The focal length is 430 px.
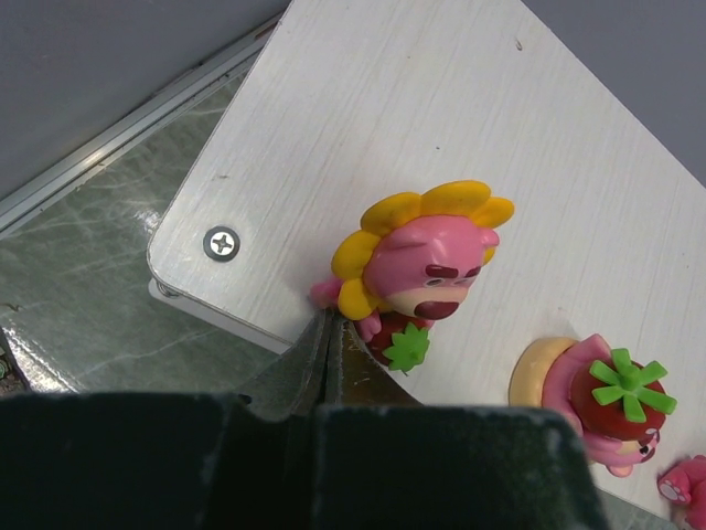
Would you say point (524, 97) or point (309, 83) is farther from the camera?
point (524, 97)

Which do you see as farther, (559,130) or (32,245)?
(32,245)

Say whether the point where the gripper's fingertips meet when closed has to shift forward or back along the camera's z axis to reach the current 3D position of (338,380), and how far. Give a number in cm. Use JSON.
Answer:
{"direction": "back", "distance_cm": 6.4}

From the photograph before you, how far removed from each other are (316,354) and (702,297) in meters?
0.279

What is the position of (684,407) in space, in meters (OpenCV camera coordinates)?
(0.194, 0.082, 0.249)

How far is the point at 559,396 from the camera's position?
17.3 centimetres

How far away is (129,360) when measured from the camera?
0.437 m

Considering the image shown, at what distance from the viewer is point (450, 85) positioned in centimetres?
19.0

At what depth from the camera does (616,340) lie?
0.227m

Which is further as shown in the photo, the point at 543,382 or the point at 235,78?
the point at 235,78

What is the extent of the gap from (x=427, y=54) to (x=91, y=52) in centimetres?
27.7

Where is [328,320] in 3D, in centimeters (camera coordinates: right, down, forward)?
(-0.7, 1.6, 13.0)

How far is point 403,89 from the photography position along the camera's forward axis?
179mm

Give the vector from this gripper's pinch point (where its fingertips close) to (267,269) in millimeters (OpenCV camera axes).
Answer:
(-23, -17, 0)

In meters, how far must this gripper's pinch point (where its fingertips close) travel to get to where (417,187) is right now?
0.068

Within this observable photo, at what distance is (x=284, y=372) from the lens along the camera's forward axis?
9.0 cm

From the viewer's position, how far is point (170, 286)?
13.6cm

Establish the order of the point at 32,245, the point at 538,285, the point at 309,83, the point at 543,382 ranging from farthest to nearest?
the point at 32,245 > the point at 538,285 > the point at 543,382 > the point at 309,83

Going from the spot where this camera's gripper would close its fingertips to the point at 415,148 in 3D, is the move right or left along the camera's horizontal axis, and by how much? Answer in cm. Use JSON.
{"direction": "right", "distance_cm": 3.2}

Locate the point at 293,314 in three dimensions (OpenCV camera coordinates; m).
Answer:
(-0.020, 0.016, 0.153)

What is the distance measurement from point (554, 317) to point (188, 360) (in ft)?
1.242

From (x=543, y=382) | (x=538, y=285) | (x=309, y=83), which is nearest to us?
(x=309, y=83)

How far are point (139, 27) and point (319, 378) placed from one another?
370mm

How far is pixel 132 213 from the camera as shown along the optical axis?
44.8 cm

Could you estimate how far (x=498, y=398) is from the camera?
190mm

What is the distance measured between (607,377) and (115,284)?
1.432 feet

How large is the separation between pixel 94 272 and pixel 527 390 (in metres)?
0.416
